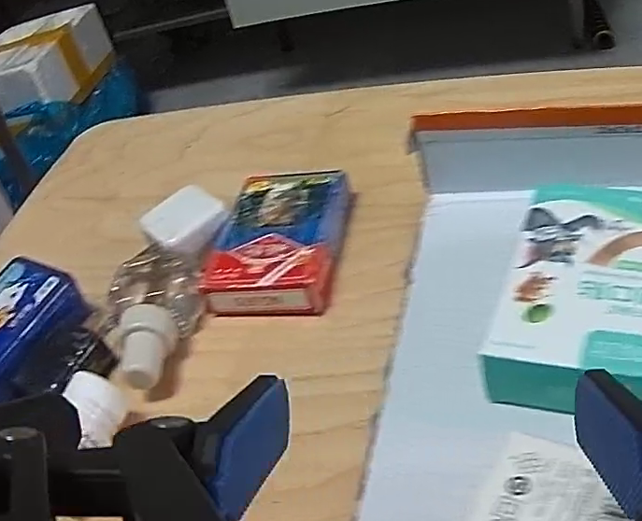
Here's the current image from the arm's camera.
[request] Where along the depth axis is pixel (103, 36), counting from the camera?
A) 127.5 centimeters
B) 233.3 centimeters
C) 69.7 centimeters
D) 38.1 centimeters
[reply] A
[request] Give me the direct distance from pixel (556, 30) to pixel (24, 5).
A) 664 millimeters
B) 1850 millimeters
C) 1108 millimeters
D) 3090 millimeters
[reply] C
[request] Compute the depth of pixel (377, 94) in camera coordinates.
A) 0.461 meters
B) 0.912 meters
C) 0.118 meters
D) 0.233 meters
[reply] A
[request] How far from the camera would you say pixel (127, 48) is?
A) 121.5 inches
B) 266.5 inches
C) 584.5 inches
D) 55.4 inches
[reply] D
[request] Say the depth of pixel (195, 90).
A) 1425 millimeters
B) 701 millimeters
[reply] A
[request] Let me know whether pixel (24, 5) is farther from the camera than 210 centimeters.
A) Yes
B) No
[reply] B
